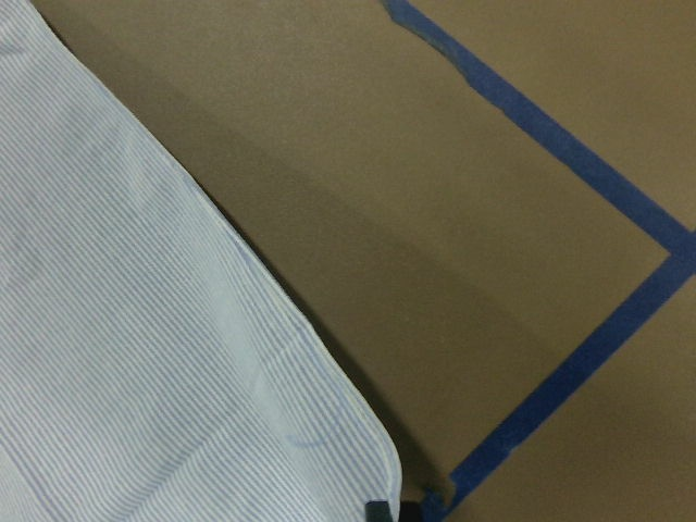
Comparing how far the surface at <178, 165> and the surface at <605, 458> are from the camera, the nearer is the surface at <605, 458>.
The distance of the surface at <235, 214> from the surface at <46, 318> is about 10 cm.
Along the camera's viewing axis, the surface at <46, 318> is 23 cm out.
Along the camera's viewing axis, the surface at <371, 367> is 20 cm out.
The distance of the surface at <81, 147> from the surface at <296, 388> is about 15 cm.
Between the surface at <296, 388> and the surface at <81, 147>, the greater distance from the camera belongs to the surface at <81, 147>.
Relative to the camera, the surface at <235, 214> sits at a depth of 21 cm.
